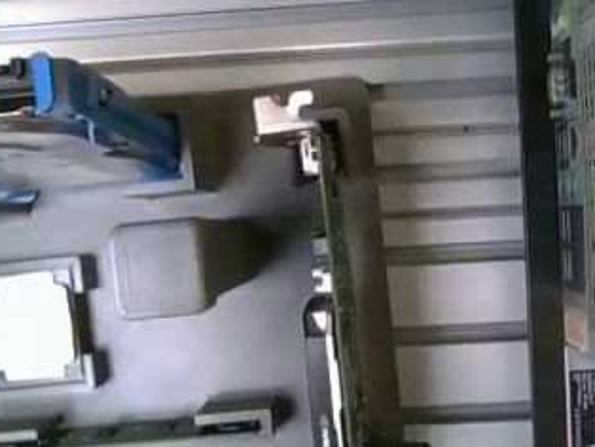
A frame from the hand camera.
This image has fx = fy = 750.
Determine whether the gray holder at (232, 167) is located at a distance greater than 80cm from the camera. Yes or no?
No

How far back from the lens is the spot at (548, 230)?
34.0cm, roughly.

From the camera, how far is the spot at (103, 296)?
That's 36.6cm.

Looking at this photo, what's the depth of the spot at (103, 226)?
Roughly 36.6cm from the viewpoint.

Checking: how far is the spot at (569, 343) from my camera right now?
Close to 33.5cm.

